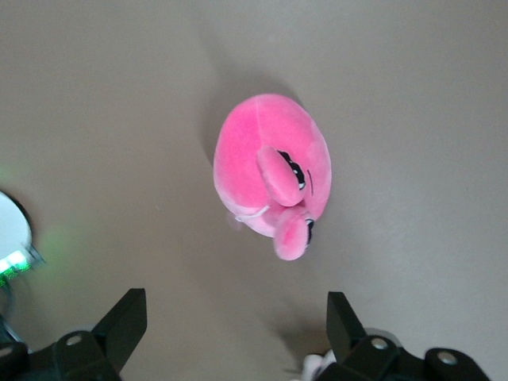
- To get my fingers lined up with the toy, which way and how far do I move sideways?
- About 1 inch right.
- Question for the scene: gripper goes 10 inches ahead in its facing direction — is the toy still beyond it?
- No
